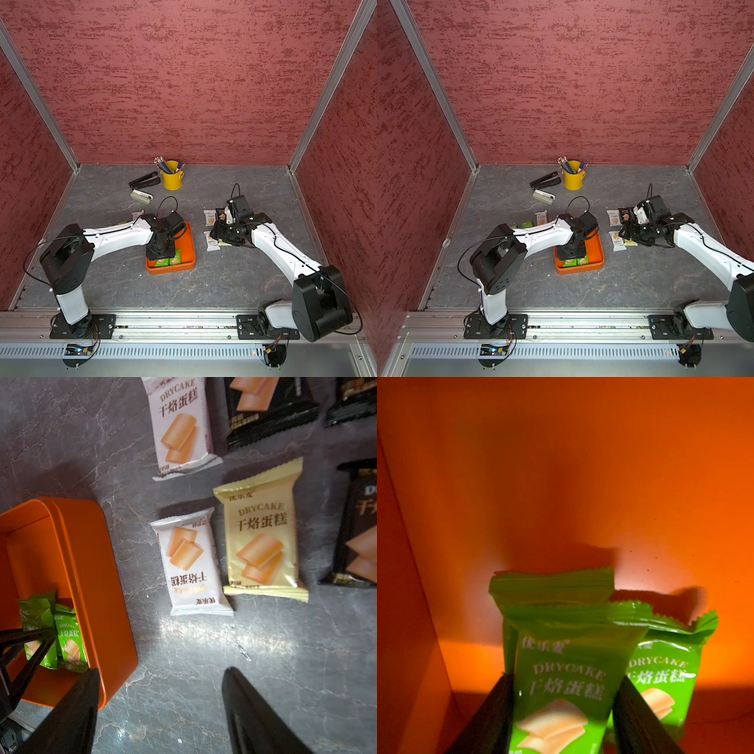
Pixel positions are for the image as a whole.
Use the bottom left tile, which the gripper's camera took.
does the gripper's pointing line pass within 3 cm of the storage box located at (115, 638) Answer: no
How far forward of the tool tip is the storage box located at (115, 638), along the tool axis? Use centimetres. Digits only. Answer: 8.8
